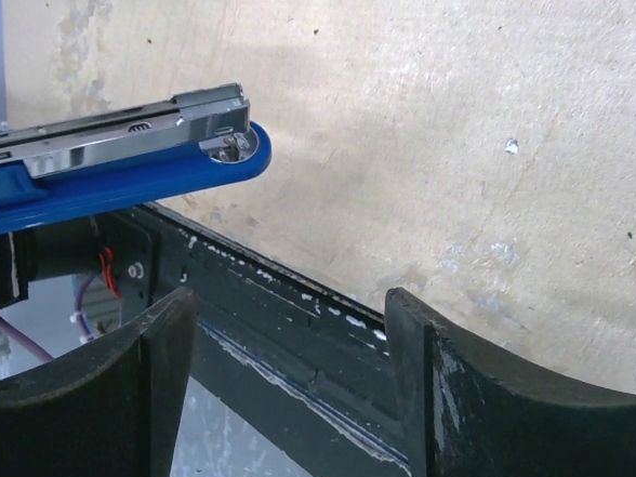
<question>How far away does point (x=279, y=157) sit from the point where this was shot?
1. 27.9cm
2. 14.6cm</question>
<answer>1</answer>
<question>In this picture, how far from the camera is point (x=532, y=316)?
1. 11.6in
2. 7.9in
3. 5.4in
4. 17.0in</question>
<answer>2</answer>
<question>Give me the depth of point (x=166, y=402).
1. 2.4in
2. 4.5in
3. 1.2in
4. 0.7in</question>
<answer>2</answer>
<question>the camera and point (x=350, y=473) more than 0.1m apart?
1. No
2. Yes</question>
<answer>2</answer>
